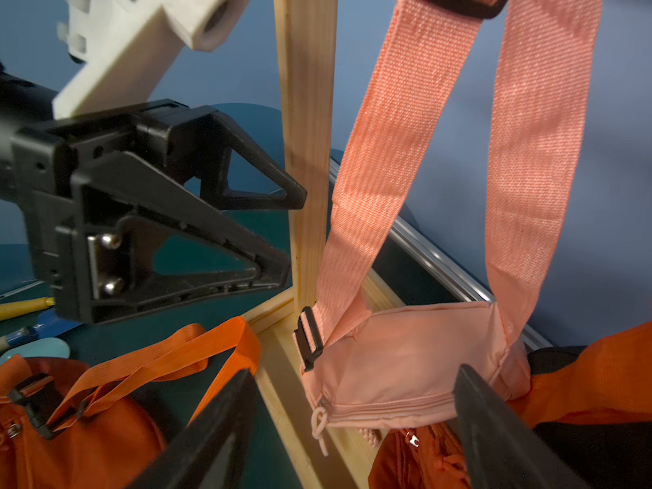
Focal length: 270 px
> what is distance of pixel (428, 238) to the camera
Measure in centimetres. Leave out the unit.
54.2
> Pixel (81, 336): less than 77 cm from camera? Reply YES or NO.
YES
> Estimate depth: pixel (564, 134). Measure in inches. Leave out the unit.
4.7
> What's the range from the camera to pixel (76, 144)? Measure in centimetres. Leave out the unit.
11.0
